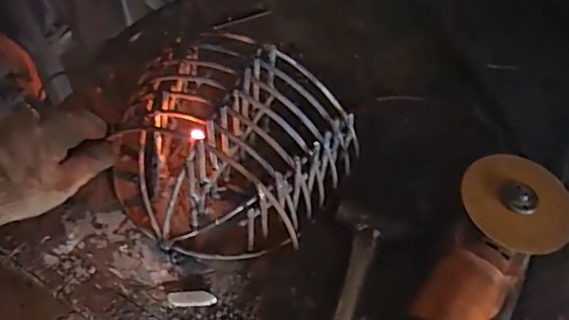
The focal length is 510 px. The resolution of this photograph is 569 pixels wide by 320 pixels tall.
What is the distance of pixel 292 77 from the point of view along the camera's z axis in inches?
18.88

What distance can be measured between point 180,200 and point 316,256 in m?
0.141

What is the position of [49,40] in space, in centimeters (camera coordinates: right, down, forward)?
(-58.3, -29.6, 125.3)

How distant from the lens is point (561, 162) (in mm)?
555

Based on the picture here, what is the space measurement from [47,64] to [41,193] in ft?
3.307

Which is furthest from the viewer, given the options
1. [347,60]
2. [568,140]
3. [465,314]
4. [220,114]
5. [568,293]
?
[347,60]

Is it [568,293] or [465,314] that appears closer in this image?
[465,314]

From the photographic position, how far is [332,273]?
1.517 feet

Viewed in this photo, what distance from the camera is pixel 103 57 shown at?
0.680m

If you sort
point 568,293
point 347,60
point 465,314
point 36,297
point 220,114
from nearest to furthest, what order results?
point 465,314
point 220,114
point 568,293
point 347,60
point 36,297

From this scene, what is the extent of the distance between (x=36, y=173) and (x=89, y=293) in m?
0.111

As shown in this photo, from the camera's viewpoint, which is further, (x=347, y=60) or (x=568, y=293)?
(x=347, y=60)

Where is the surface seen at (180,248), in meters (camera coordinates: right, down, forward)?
(-0.096, 0.082, 0.466)

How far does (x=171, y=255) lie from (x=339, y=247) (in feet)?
0.511

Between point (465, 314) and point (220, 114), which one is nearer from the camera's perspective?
point (465, 314)

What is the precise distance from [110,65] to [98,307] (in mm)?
351

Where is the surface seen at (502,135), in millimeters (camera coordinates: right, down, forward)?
(267, -30, 620)

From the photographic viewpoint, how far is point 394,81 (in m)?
0.613

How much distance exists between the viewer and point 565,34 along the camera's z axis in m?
0.615

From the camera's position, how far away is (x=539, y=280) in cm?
48.7

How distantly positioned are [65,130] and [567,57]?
57.4cm

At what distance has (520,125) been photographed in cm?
62.4

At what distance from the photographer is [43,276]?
0.435 m
